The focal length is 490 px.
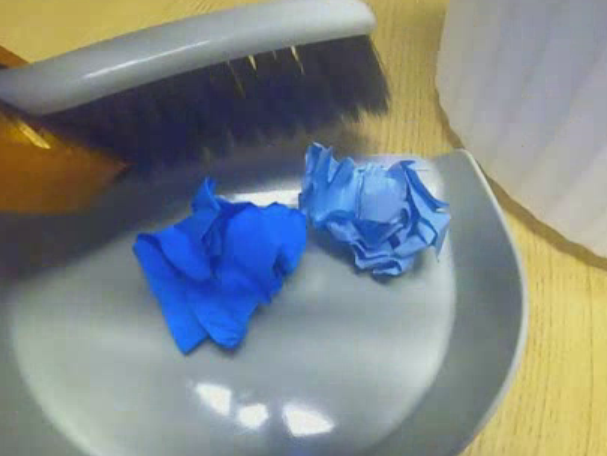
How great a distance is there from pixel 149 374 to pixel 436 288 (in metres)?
0.115

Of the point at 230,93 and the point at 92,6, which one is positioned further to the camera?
the point at 92,6

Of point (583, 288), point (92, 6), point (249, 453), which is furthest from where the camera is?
point (92, 6)

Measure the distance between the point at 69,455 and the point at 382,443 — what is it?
0.111 meters

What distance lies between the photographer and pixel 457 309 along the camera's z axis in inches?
6.84

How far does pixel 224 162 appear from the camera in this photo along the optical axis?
20.9cm

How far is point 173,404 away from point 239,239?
0.072 meters

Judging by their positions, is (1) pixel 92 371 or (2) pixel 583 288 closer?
(1) pixel 92 371

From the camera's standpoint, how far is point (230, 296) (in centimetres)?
17.1

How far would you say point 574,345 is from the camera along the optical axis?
203 millimetres

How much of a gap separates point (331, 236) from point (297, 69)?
3.17 inches

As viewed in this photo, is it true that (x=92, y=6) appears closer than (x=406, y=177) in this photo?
No

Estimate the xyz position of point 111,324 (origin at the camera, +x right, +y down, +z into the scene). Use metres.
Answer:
(-0.073, 0.041, 0.169)

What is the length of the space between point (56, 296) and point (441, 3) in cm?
40.6

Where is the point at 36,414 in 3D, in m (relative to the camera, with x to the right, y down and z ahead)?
(-0.096, 0.075, 0.141)

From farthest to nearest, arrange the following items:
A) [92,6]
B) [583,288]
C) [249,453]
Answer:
[92,6] > [583,288] > [249,453]

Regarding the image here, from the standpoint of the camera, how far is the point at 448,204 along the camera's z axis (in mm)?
191

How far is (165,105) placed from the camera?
0.605 ft

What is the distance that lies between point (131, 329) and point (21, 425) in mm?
59

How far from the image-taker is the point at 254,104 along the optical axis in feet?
0.649

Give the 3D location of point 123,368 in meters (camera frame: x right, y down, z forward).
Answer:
(-0.066, 0.058, 0.160)

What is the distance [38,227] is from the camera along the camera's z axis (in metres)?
0.176

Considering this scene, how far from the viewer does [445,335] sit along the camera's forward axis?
0.559 ft
